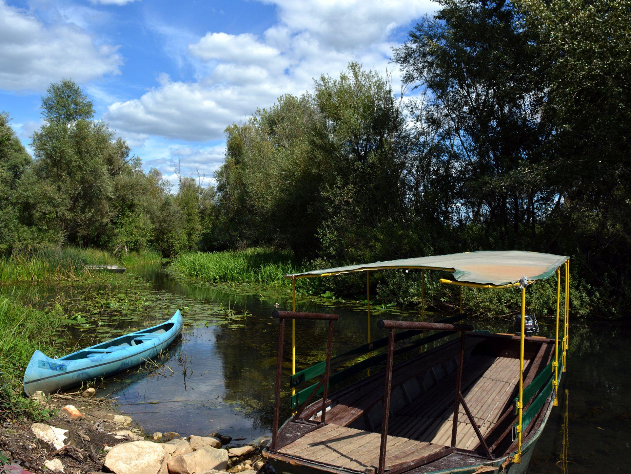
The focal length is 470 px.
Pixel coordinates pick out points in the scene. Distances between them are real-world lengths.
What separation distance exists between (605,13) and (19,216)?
79.7 ft

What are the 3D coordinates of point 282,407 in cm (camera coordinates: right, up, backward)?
(-51, -262, -729)

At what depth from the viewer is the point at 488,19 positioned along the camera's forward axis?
16.4 meters

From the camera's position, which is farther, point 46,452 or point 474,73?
point 474,73

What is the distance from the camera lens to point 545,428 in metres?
6.26

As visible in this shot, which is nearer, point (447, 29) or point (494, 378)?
point (494, 378)

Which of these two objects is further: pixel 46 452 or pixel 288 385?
pixel 288 385

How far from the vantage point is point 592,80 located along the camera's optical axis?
1216 cm

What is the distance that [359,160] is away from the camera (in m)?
20.2

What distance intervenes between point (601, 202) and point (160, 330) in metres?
12.5

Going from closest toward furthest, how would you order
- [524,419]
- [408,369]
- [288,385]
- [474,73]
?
[524,419] < [408,369] < [288,385] < [474,73]

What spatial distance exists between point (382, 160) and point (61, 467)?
53.3ft

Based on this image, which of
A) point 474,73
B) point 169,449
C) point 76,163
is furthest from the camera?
point 76,163

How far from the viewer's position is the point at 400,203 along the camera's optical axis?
63.5ft

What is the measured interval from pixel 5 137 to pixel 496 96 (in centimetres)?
2012

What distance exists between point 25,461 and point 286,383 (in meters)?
4.50

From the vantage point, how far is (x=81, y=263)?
68.9ft

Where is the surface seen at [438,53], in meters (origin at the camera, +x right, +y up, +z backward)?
(4.41, 6.58, -16.98)

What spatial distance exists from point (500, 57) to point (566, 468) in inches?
529

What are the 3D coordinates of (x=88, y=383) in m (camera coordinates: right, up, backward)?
(-3.74, -2.41, -7.79)

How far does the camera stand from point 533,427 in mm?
4655

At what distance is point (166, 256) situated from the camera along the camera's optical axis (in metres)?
41.4

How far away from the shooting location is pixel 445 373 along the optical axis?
7.13 metres
